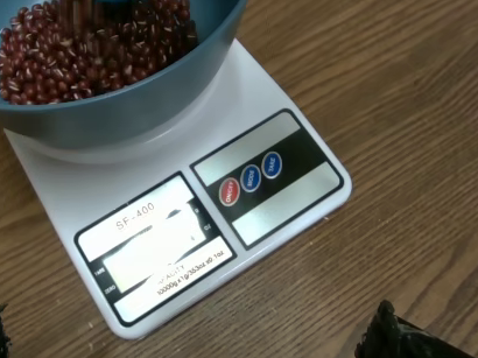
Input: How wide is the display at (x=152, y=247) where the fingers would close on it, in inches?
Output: 2.7
